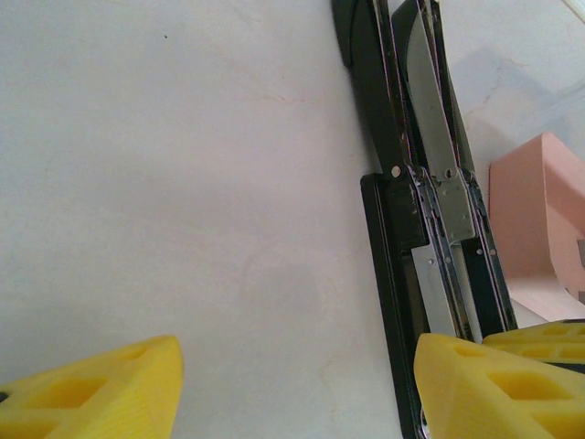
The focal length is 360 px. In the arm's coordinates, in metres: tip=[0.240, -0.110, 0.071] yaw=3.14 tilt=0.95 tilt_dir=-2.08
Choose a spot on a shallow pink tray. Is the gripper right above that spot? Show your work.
Shallow pink tray: at (530, 210)
Going straight down, the gripper lands at: (215, 351)
Offset right in the picture ~ 0.201 m
Offset up in the picture ~ 0.085 m
Picture right, in the arm's axes = (cos(yaw), sin(yaw)) = (cos(3.14), sin(3.14)) = (-1.000, 0.002)
Picture up, in the arm's axes = (-sin(yaw), cos(yaw)) = (-0.002, -1.000)
Move = offset right * picture right + offset up * picture up = 0.201 * (-1.000, 0.002) + 0.085 * (-0.002, -1.000) = (-0.201, -0.085) m
New position = tip + move = (0.240, -0.110) + (-0.201, -0.085) = (0.039, -0.195) m
Distance to move = sqrt((-0.201)**2 + (-0.085)**2) = 0.218 m
Lined up (within 0.02 m)? 0.218 >= 0.02, so no
